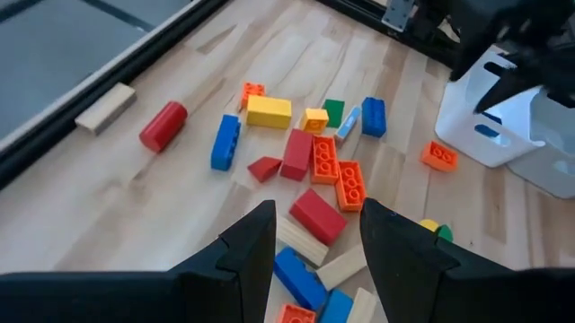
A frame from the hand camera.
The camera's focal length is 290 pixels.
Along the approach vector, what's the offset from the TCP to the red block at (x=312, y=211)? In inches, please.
Roughly 8in ahead of the tips.
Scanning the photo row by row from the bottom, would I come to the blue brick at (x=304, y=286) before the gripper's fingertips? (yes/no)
Yes.
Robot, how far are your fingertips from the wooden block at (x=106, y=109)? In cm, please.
roughly 35cm
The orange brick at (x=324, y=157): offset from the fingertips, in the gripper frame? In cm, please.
It's 4cm right, 7cm down and 28cm forward in the gripper's frame.
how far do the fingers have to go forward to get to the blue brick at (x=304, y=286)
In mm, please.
The blue brick at (x=304, y=286) is 135mm ahead.
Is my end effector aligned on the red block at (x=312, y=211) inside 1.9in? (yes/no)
no
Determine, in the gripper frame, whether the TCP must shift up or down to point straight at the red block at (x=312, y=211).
To aim directly at the red block at (x=312, y=211), the end effector must shift, in its own frame, down.
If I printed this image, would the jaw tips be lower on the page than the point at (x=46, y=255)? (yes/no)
No.
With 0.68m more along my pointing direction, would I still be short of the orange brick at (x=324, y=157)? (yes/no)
no
